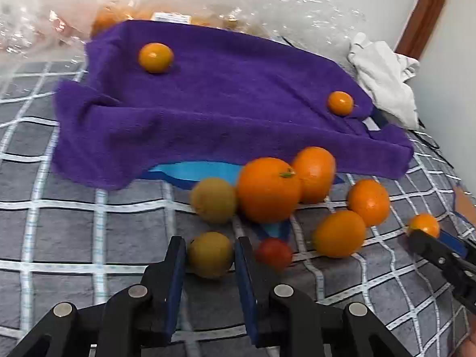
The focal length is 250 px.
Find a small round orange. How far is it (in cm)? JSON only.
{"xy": [155, 55], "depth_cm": 21.8}
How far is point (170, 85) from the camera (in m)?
0.227
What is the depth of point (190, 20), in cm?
31.4
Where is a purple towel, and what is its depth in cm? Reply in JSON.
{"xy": [236, 98], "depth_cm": 23.9}
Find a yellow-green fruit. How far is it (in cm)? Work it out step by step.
Pixel: (214, 202)
Opposite edges: (198, 183), (231, 216)
Size in pixels = sqrt((231 - 198)**2 + (216 - 183)**2) = 47 px
Real size ~ 2.7 cm
Depth = focal length * real size / size in pixels = 250 * 2.7 / 47 = 14.4 cm
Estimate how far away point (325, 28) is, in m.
0.385
